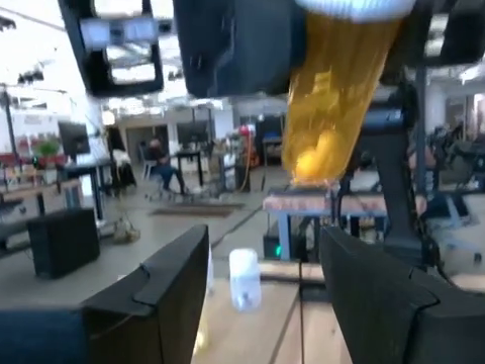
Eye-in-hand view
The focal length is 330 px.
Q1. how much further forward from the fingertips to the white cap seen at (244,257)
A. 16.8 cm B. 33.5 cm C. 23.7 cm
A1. C.

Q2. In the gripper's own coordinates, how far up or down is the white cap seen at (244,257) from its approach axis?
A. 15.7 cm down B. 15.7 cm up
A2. A.

